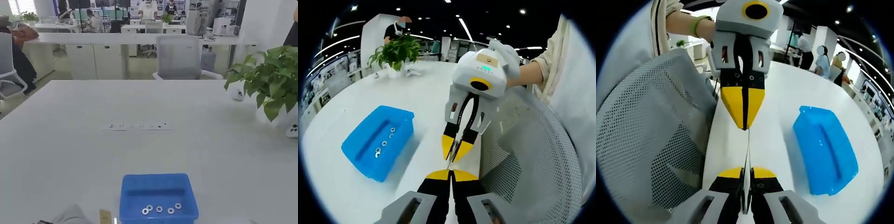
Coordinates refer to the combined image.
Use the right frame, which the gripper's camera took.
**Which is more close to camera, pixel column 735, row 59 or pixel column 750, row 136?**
The closer one is pixel column 735, row 59.

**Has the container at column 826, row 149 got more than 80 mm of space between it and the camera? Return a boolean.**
True

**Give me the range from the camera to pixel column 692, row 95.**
Roughly 160 mm.

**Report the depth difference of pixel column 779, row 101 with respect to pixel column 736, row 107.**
Pixel column 779, row 101 sits 153 mm further back.

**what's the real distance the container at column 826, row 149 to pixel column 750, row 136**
roughly 180 mm

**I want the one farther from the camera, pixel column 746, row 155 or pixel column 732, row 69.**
The farther one is pixel column 746, row 155.

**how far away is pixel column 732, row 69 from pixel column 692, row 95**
Roughly 105 mm in a straight line.

